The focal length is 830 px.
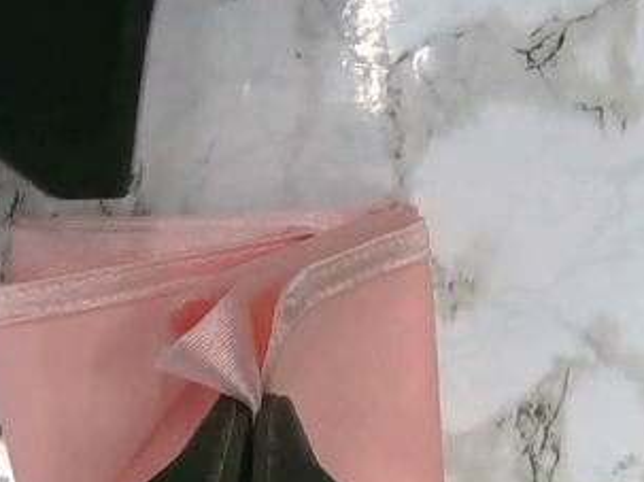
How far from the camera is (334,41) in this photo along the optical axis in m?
0.189

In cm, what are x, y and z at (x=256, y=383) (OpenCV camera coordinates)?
(-1.1, 2.4, 13.9)

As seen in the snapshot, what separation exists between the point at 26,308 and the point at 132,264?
0.93 inches

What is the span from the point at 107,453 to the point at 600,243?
0.421ft

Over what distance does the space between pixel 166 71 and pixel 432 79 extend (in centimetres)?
6.0

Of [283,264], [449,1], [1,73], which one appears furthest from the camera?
[449,1]

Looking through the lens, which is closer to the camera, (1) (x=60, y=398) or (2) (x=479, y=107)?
(1) (x=60, y=398)

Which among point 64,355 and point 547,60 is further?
point 547,60

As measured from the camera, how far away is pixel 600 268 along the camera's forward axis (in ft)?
0.688

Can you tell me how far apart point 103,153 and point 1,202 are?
0.065 m

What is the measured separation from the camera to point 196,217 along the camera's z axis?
0.602 feet

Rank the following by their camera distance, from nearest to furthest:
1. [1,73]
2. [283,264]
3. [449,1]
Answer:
[1,73] → [283,264] → [449,1]

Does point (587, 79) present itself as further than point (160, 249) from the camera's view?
Yes

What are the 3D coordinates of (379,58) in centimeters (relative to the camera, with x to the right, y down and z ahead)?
(1.3, -4.1, 19.2)

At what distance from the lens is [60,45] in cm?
10.5

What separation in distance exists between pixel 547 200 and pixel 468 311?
0.033m

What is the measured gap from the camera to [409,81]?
194 mm

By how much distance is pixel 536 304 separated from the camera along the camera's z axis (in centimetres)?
20.6

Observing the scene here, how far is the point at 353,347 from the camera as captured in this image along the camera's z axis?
17.7 centimetres

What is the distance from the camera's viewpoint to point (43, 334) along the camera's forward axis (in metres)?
0.171

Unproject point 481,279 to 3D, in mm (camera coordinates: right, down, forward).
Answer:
(38, 9, 202)

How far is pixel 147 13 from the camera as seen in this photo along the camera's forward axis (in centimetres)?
10.4

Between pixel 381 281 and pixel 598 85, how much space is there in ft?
0.247
